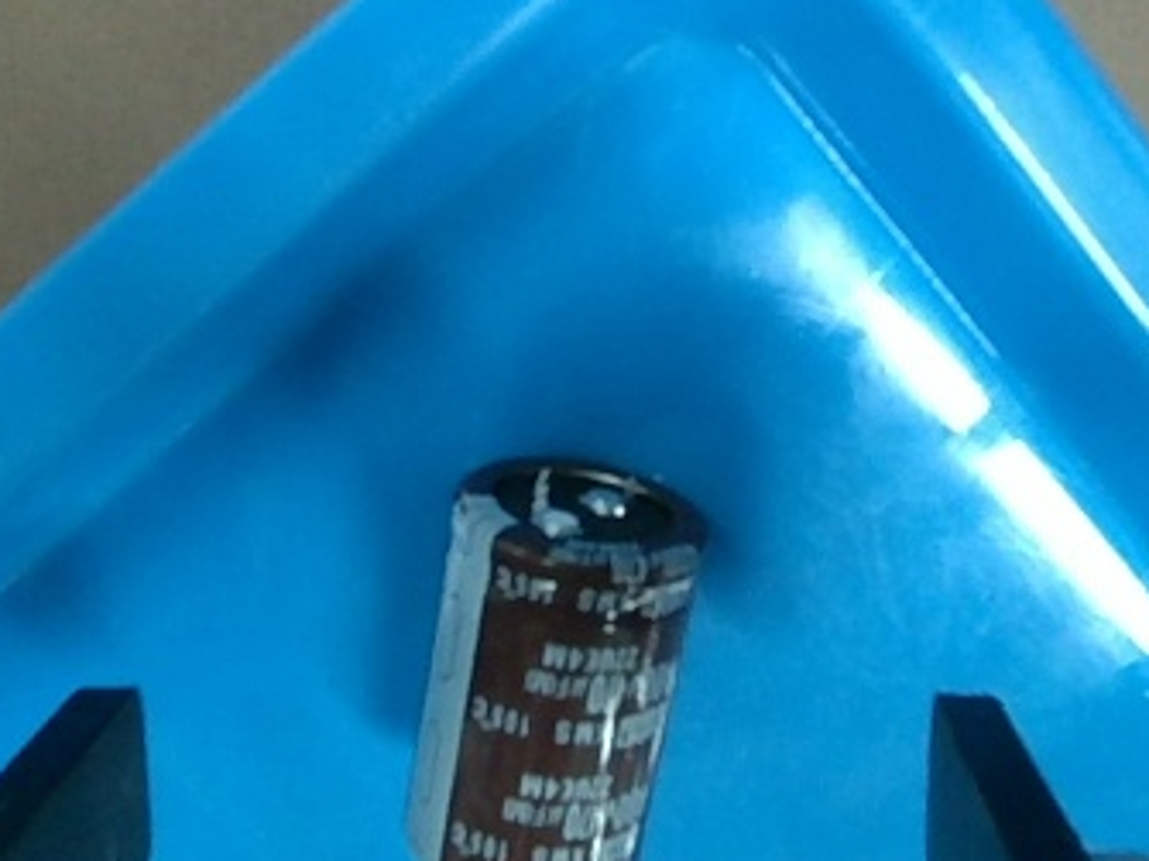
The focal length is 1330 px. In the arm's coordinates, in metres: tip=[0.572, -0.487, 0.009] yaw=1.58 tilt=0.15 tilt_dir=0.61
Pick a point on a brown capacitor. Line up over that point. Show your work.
Brown capacitor: pixel (560, 701)
Spot straight below the gripper: (538, 767)
Offset right in the picture ~ 0.002 m
Offset up in the picture ~ 0.019 m
Picture right, in the arm's axes = (cos(yaw), sin(yaw)) = (cos(1.58), sin(1.58)) = (-0.009, 1.000)
Picture up, in the arm's axes = (-sin(yaw), cos(yaw)) = (-1.000, -0.009)
Move = offset right * picture right + offset up * picture up = 0.002 * (-0.009, 1.000) + 0.019 * (-1.000, -0.009) = (-0.019, 0.002) m
Goal = tip + move = (0.572, -0.487) + (-0.019, 0.002) = (0.553, -0.485) m
Distance to move = sqrt((-0.019)**2 + 0.002**2) = 0.019 m
Lined up already (within 0.02 m)? 0.019 < 0.02, so yes
